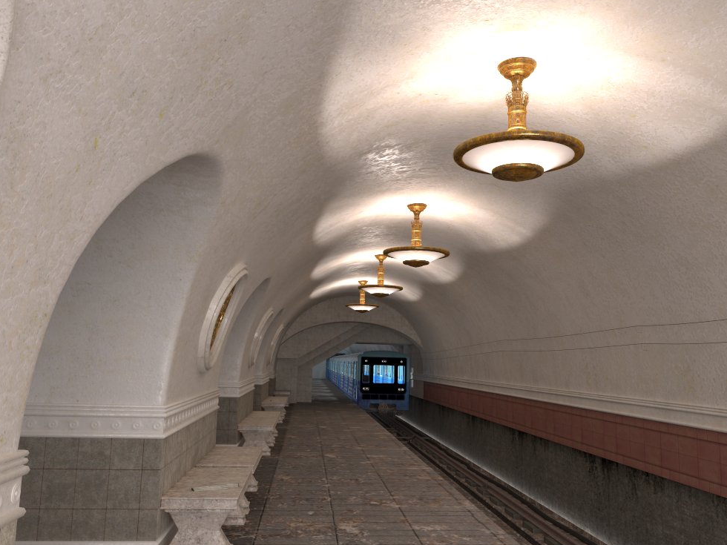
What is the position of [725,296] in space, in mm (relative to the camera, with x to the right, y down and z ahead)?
(3668, 241, 6636)

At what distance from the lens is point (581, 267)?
9223 millimetres

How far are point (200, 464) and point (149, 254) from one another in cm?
284

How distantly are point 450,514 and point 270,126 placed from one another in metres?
4.75

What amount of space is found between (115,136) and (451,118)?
4.26m

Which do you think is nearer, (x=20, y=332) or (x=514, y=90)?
(x=20, y=332)

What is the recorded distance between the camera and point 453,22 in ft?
14.5

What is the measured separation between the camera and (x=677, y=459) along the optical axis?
7.85 meters

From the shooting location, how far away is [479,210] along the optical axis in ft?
32.0

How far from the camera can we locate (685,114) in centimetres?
531

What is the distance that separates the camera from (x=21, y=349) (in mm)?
2520

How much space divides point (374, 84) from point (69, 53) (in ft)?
10.6

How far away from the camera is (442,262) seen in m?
14.0

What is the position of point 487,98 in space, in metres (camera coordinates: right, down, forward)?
(1.13, -1.57, 5.94)

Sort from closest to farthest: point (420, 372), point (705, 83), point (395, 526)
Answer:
point (705, 83) → point (395, 526) → point (420, 372)

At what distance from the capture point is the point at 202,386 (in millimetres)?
7200

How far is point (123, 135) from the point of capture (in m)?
2.74

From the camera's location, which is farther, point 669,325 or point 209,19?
point 669,325

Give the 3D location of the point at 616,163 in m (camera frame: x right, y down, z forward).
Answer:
(2.54, -1.10, 6.57)

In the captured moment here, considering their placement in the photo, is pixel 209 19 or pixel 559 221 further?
pixel 559 221

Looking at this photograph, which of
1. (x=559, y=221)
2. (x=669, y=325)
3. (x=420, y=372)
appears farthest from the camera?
(x=420, y=372)

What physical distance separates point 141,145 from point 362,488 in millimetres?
6578

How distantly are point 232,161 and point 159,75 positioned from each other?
169 centimetres
